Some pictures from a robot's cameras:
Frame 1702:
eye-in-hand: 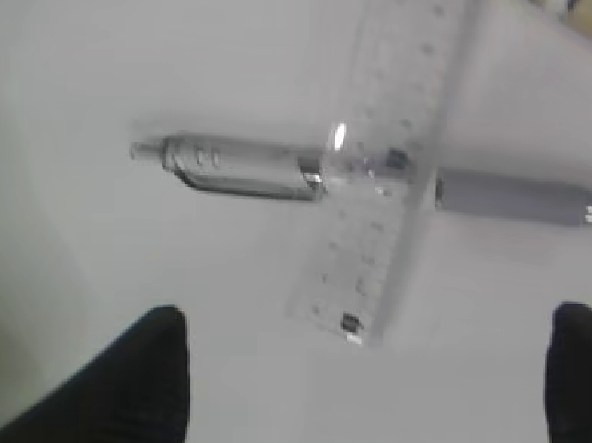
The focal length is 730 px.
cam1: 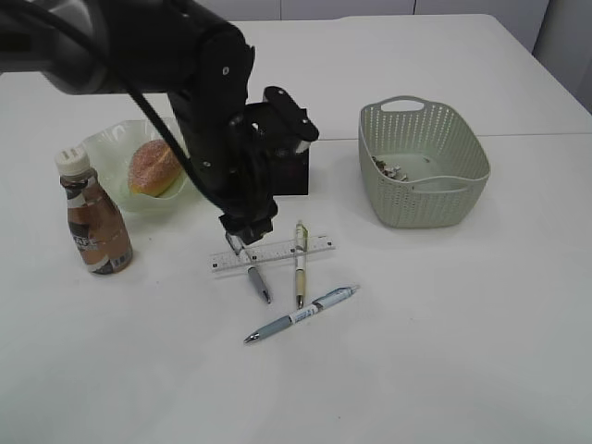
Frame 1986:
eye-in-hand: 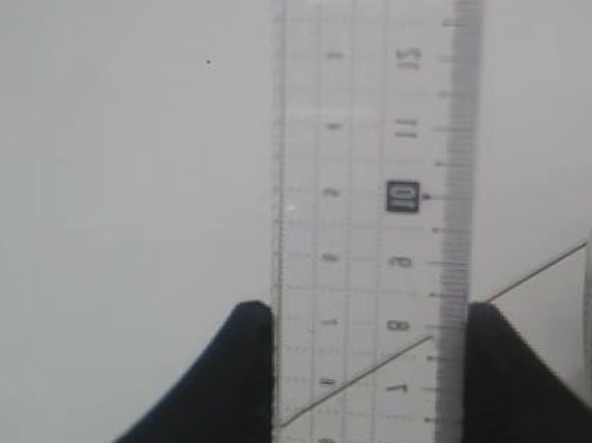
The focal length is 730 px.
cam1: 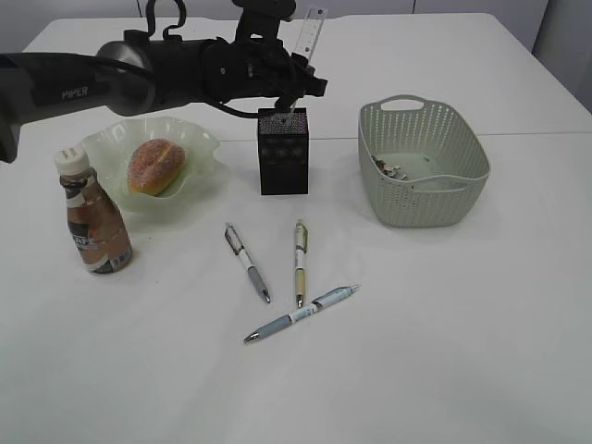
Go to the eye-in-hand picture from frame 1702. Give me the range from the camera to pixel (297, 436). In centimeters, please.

Approximately 24.3 cm

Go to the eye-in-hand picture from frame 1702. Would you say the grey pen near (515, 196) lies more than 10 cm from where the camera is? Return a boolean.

True

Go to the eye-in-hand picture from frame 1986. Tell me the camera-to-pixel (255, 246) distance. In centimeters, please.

Approximately 36.9 cm

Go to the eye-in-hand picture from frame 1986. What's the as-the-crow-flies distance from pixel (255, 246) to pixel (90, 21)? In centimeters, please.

Approximately 26.4 cm

